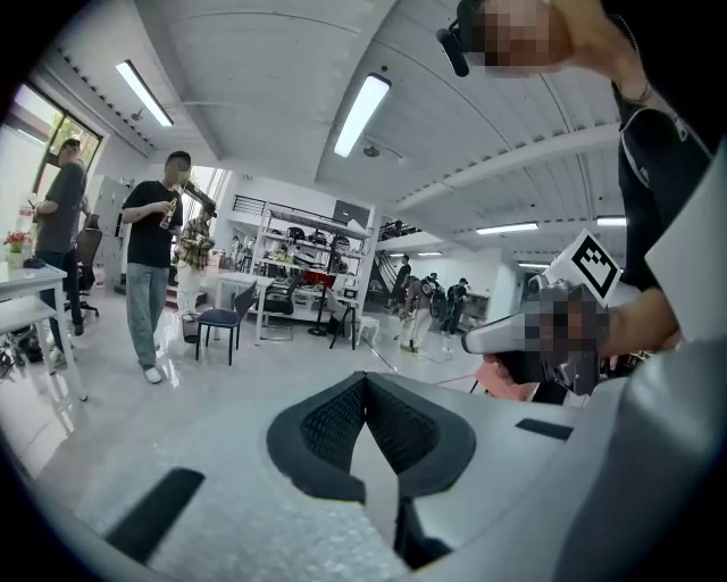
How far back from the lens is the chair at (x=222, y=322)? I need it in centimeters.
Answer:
Approximately 127.3 cm.
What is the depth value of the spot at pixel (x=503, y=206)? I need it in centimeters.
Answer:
Approximately 246.2 cm.
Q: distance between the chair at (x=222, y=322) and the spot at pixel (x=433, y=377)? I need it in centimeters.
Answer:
Approximately 245.6 cm.
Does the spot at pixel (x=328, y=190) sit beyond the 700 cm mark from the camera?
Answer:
No.
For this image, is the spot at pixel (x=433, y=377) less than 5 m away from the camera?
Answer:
Yes.
